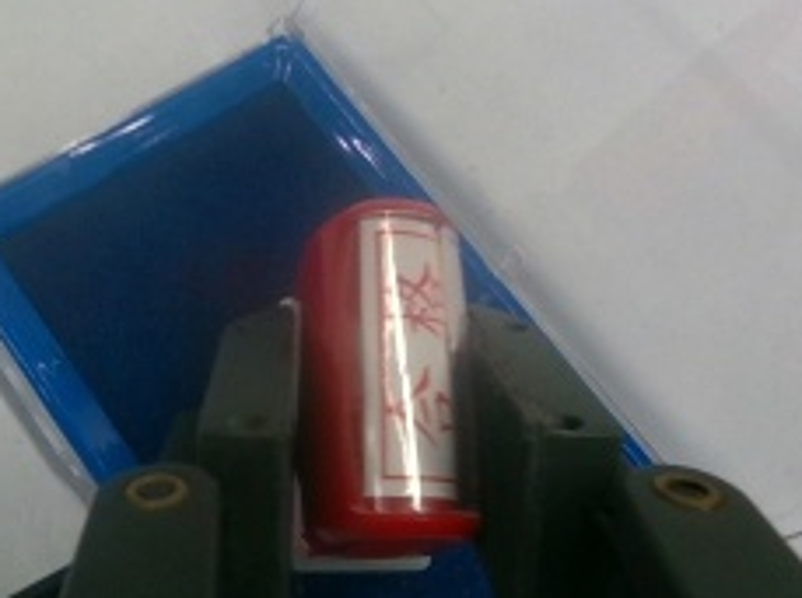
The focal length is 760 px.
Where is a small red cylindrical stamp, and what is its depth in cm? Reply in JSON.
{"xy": [383, 302], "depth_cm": 9.5}
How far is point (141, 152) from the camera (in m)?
0.15
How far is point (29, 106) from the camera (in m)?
0.17
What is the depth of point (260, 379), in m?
0.09
